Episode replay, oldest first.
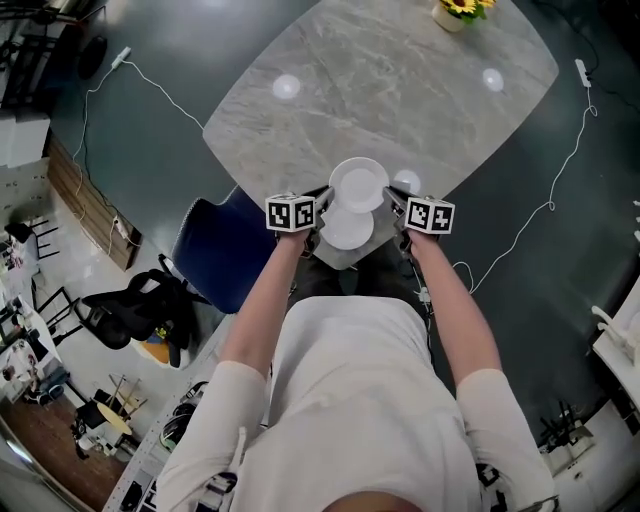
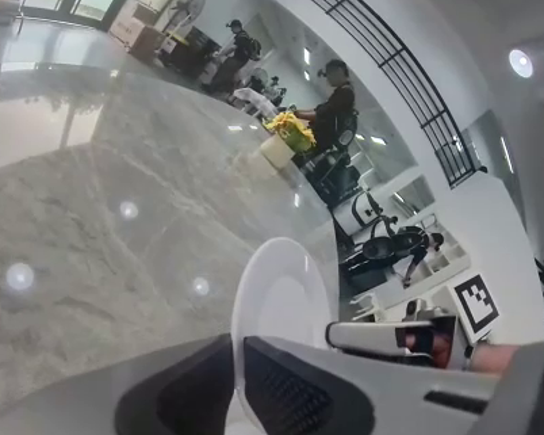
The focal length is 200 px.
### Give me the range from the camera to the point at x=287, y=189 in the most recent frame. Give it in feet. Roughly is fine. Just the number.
2

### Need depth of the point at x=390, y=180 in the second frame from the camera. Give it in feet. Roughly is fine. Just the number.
15

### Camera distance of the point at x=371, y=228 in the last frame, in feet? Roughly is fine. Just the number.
13

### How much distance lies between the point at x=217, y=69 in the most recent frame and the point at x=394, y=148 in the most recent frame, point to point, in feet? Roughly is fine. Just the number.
14

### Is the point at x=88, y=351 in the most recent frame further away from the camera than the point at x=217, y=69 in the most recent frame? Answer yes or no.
no

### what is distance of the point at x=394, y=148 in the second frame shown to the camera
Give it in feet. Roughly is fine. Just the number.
15

